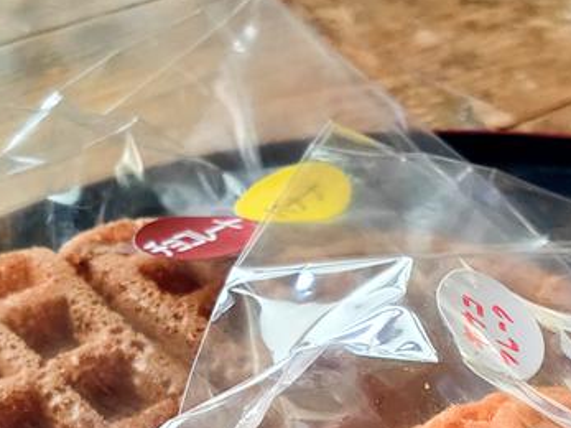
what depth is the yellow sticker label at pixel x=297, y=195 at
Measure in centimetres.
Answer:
39.5 cm.
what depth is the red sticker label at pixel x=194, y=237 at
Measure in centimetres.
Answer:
39.1 cm.
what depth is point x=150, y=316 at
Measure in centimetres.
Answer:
38.1 cm.
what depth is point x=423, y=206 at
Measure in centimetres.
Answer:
39.9 cm.
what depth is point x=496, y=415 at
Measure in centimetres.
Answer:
34.6 cm.
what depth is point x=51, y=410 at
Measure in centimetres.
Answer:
36.5 cm.
